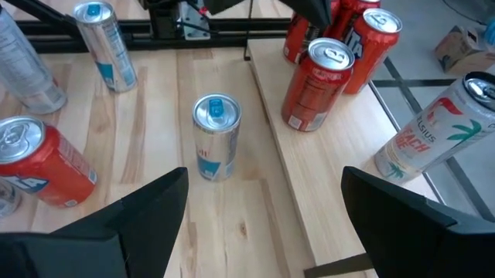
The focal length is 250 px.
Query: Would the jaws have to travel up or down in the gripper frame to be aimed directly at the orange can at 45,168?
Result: down
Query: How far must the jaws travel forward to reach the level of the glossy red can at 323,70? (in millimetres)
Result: 188 millimetres
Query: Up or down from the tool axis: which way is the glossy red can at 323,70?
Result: up
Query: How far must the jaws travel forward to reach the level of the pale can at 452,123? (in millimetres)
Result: 135 millimetres
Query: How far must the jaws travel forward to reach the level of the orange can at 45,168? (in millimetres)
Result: 122 millimetres
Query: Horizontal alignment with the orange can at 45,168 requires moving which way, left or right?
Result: left
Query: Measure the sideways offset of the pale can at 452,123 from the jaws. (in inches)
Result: right by 7.5 inches
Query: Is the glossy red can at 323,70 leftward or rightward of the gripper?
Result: right
